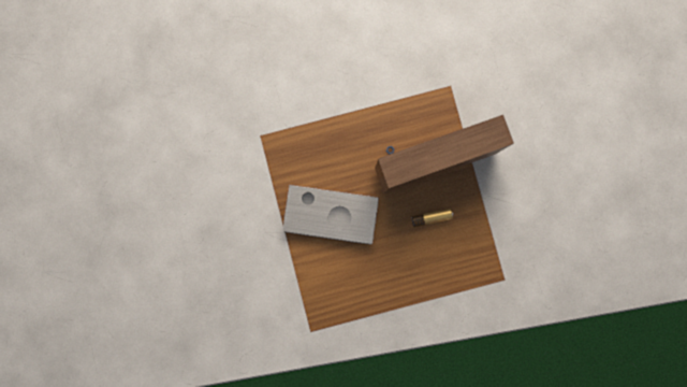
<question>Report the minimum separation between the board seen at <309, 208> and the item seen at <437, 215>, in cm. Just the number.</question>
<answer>4.5</answer>
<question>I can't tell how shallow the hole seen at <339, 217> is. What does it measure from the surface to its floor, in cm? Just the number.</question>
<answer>0.7</answer>
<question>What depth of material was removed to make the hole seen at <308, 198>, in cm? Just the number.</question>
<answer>1.3</answer>
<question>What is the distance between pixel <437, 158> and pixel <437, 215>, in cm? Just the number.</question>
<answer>10.3</answer>
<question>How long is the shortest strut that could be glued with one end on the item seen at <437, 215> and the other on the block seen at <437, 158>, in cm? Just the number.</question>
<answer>3.9</answer>
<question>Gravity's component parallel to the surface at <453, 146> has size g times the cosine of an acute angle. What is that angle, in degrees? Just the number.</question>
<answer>90</answer>
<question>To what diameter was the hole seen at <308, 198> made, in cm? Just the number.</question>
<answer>1.6</answer>
